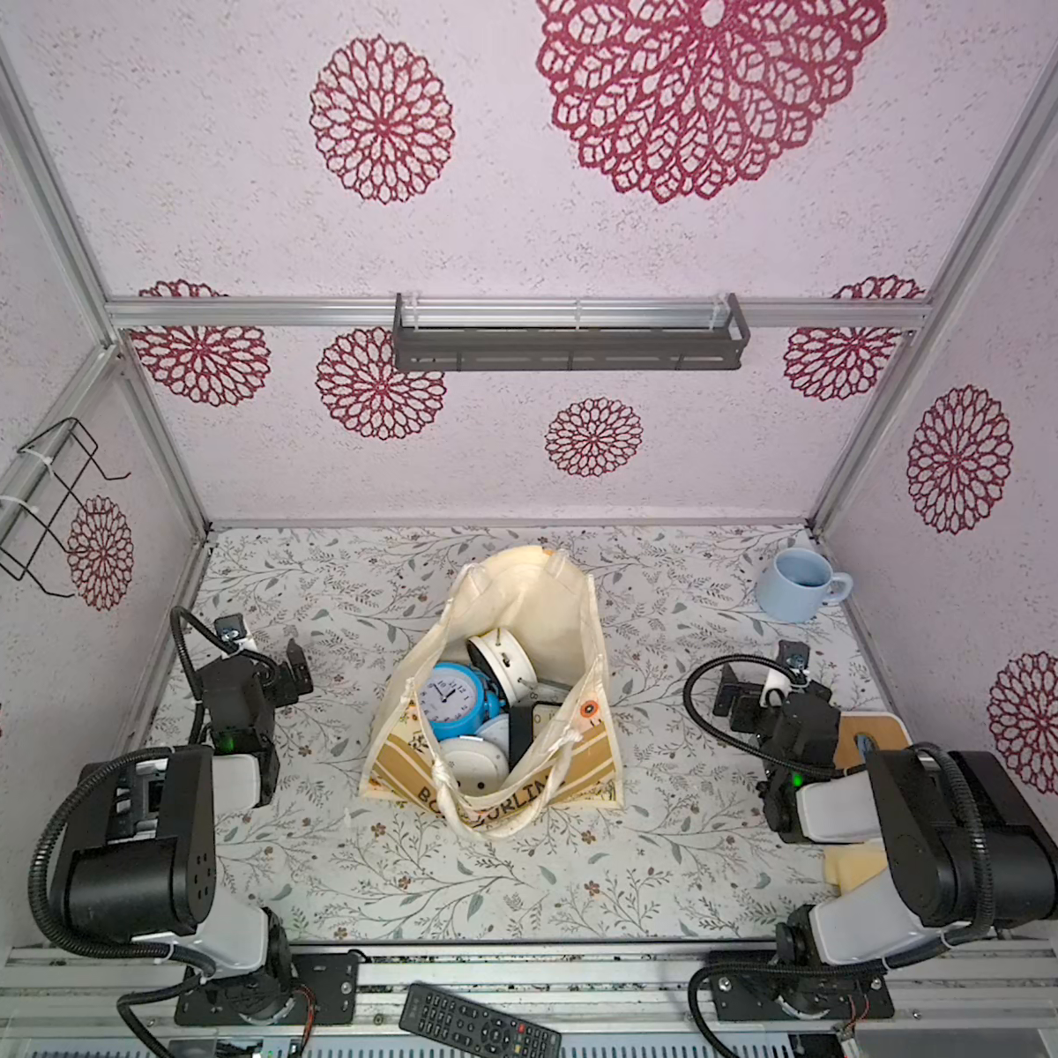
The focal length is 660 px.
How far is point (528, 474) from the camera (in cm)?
120.6
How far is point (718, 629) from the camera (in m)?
1.088
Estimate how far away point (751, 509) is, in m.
1.262
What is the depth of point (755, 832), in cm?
87.3
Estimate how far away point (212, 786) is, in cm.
51.5
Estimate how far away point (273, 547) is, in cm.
120.3
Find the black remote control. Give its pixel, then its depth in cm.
(427, 1010), 72.3 cm
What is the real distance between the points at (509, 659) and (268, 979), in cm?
44.0
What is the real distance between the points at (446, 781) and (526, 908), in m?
0.285
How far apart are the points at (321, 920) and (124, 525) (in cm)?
66.6
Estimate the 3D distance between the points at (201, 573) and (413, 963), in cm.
74.7
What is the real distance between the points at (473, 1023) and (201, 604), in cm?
76.0
